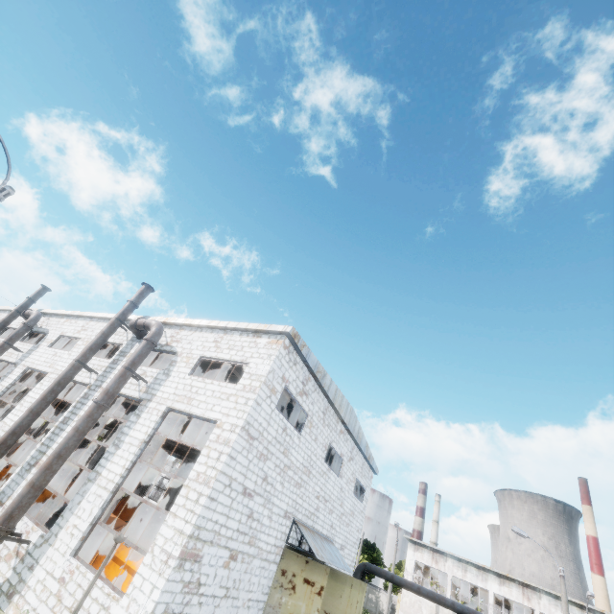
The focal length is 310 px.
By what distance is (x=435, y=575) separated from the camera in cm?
4716

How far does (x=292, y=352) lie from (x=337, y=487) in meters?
10.5

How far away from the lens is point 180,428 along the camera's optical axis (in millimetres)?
28656

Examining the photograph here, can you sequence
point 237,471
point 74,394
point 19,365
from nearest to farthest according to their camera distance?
point 237,471 < point 19,365 < point 74,394

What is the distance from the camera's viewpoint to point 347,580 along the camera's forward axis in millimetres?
17078

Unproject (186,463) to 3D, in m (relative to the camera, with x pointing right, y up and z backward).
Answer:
(-12.16, -15.84, -31.00)

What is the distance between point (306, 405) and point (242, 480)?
189 inches

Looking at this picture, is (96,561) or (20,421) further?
(20,421)

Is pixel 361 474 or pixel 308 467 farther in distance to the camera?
pixel 361 474

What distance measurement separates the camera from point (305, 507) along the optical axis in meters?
15.1

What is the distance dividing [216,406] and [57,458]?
19.7ft

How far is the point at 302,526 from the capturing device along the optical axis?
47.3 feet

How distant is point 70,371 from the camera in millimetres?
15070

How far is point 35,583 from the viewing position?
375 inches

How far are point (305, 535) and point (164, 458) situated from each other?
25592mm

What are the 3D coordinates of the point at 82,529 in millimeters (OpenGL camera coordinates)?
(-7517, -7421, -10258)

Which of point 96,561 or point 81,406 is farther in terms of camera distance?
point 81,406

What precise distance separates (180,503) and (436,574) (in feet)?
185

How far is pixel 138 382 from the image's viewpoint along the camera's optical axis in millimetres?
14445

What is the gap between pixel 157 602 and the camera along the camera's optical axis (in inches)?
319

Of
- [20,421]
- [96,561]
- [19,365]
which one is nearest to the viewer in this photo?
[96,561]

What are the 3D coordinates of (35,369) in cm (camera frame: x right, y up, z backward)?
(-1673, -388, -1895)

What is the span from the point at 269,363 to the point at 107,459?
23.6 ft
